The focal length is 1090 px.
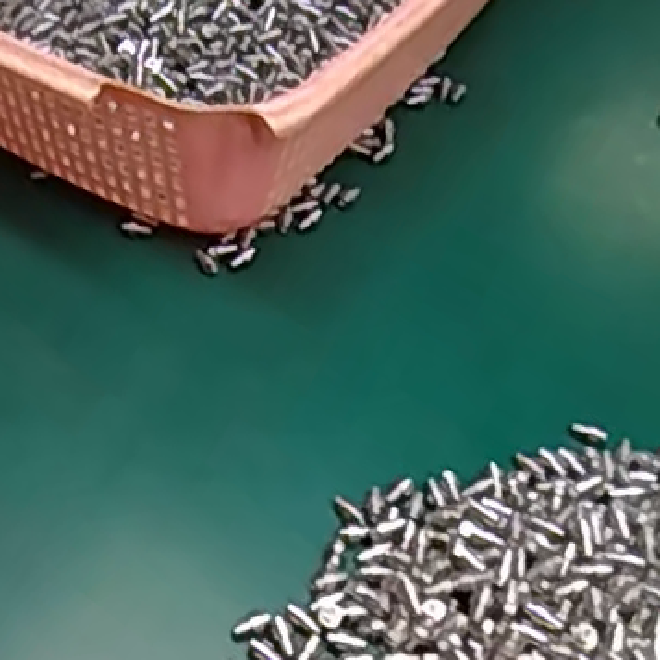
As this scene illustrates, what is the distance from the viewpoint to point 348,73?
1.026 feet

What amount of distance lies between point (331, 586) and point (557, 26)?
29.0cm

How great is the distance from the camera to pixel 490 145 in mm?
420

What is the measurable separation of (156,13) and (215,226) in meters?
0.10

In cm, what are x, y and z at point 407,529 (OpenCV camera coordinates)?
(2.0, 5.3, 29.7)

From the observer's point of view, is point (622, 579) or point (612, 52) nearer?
point (622, 579)

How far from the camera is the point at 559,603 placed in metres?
0.28

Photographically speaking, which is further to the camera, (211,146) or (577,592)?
(211,146)

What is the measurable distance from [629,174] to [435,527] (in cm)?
18.4

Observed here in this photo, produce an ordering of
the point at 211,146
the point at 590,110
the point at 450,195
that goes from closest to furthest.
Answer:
the point at 211,146
the point at 450,195
the point at 590,110

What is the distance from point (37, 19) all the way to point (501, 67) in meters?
0.19

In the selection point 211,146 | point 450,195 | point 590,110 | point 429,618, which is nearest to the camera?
point 429,618

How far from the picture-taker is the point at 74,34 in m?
0.39

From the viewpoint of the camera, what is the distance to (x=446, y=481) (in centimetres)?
31.0

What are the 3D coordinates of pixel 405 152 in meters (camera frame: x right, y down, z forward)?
(0.028, -0.067, 0.408)

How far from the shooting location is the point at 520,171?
0.41 metres

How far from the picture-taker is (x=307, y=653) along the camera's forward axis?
274 millimetres

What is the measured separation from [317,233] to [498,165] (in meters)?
0.08

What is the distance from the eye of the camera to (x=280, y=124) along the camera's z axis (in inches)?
11.69

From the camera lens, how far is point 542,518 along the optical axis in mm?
299

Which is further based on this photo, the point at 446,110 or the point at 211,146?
the point at 446,110

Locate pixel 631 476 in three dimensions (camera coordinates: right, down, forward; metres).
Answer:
(0.084, 0.041, 0.317)

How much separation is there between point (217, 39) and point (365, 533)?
0.20 meters
